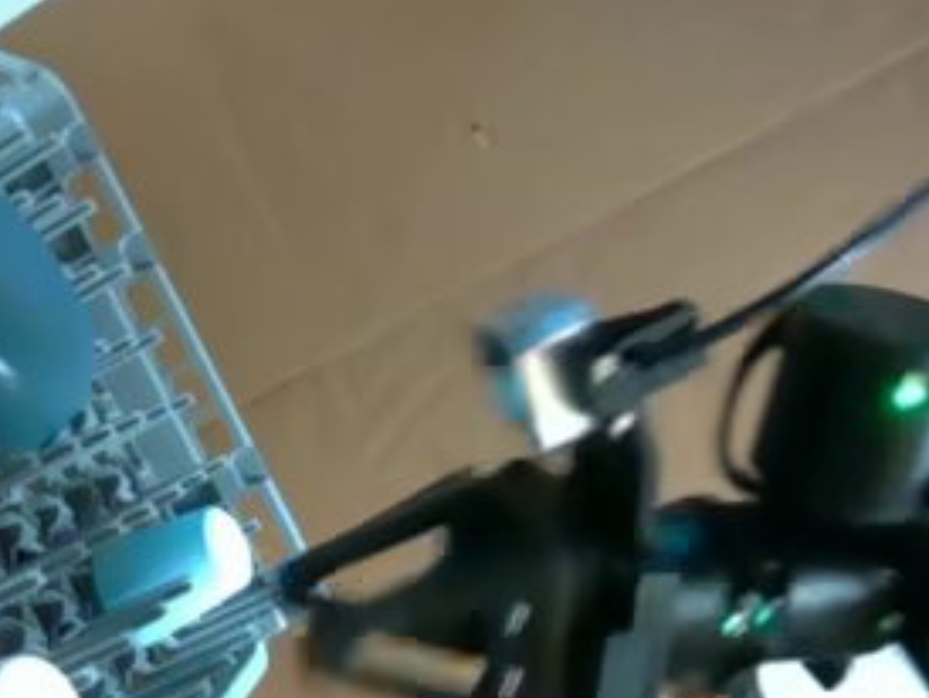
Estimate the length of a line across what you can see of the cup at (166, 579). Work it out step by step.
Actual size ≈ 10.0 cm
Edge pixels: (99, 603), (249, 550)
Apparent size = √((249 − 99)² + (603 − 550)²) = 159 px
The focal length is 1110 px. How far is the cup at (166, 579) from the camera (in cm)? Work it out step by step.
Depth = focal length × actual size / apparent size = 1110 × 10.0 / 159 = 69.8 cm
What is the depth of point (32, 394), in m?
0.578
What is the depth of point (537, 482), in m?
0.359
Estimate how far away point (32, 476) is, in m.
0.686
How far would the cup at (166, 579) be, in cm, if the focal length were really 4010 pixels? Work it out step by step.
Depth = focal length × actual size / apparent size = 4010 × 10.0 / 159 = 252.2 cm
